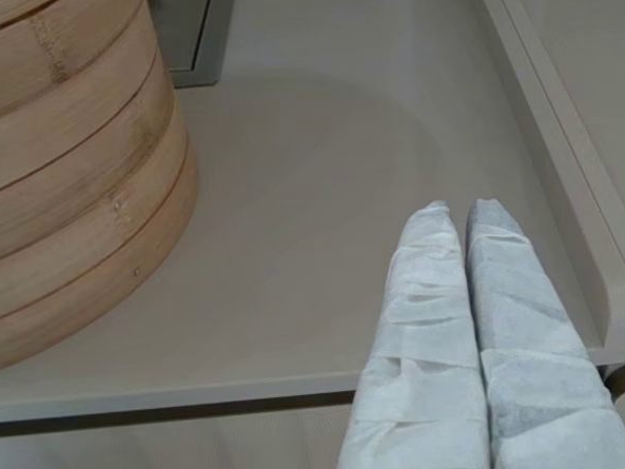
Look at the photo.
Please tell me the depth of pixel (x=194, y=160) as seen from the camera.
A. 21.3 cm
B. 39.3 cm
B.
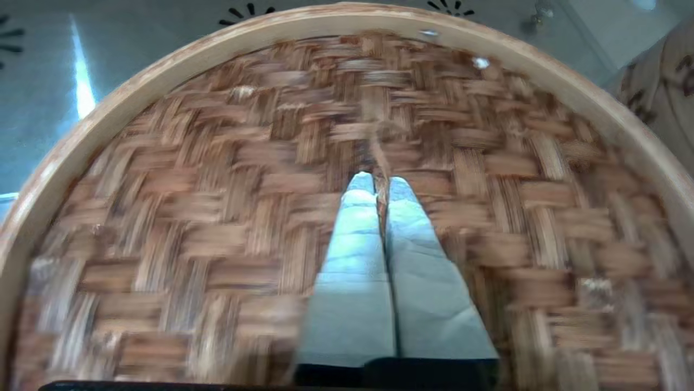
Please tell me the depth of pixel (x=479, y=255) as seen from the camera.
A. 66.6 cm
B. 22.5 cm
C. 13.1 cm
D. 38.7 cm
C.
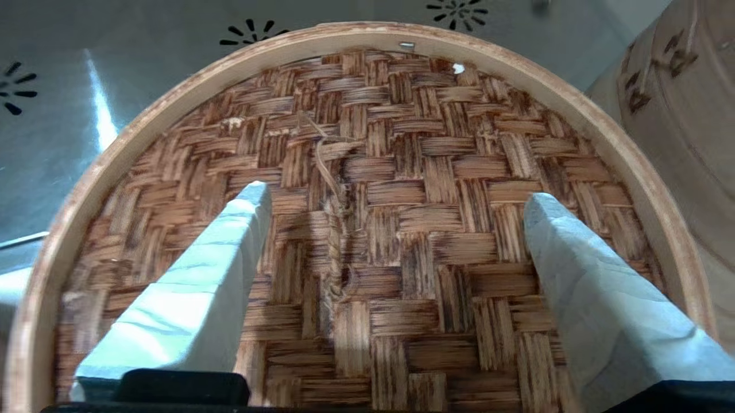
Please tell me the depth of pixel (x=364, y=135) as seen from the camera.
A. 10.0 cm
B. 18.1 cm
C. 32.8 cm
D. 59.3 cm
B.
